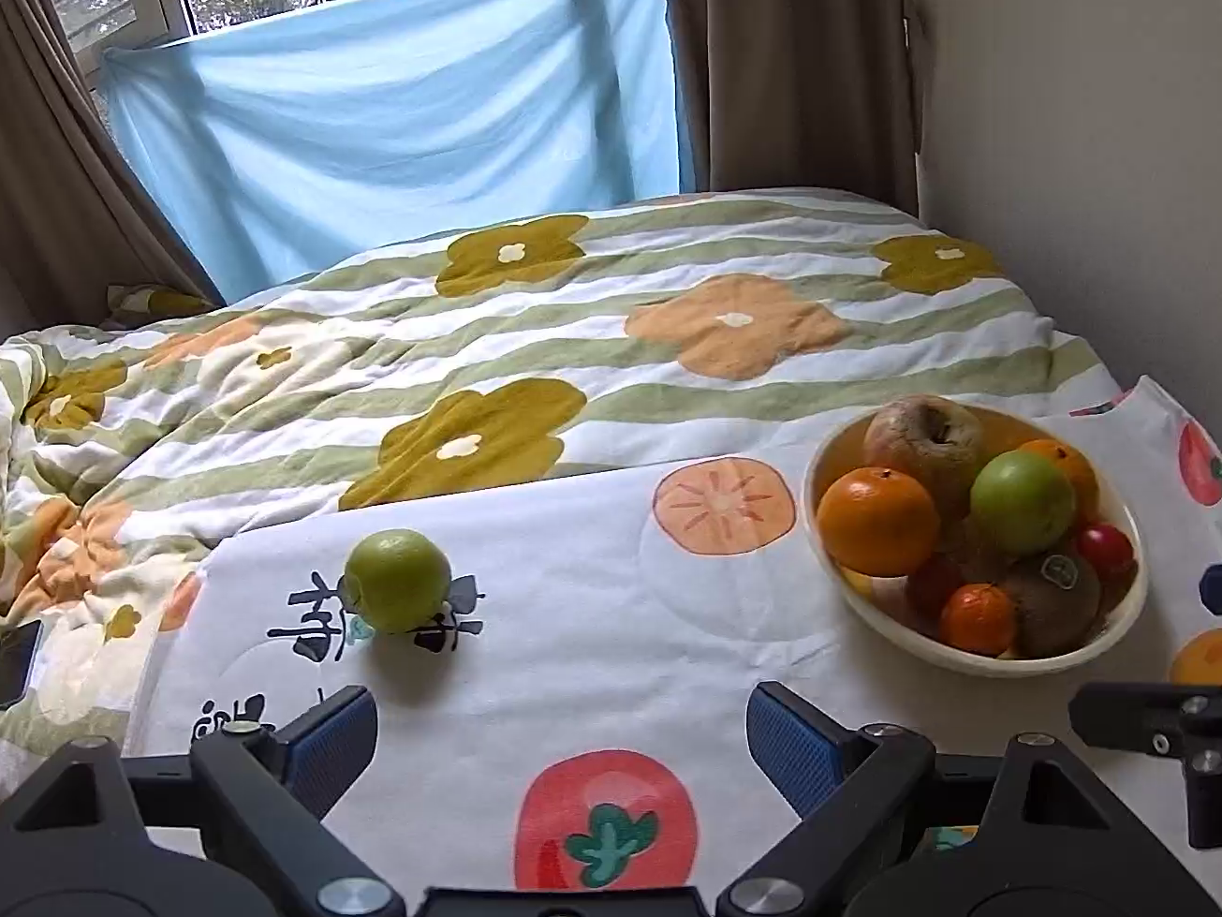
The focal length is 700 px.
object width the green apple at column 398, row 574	0.054 meters
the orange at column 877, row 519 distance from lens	0.285 meters
